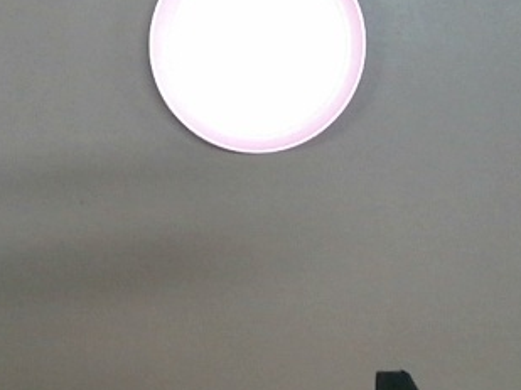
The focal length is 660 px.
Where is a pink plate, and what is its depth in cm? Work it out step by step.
Location: (258, 44)
Edges: (149, 43), (365, 43)
Span in the image = 365 - 149 = 216 px
Physical span: about 19.5 cm
Depth = focal length * physical span / span in the image = 660 * 19.5 / 216 = 59.6 cm
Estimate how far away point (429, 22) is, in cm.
60.3
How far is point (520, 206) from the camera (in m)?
0.62
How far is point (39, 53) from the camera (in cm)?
61.6
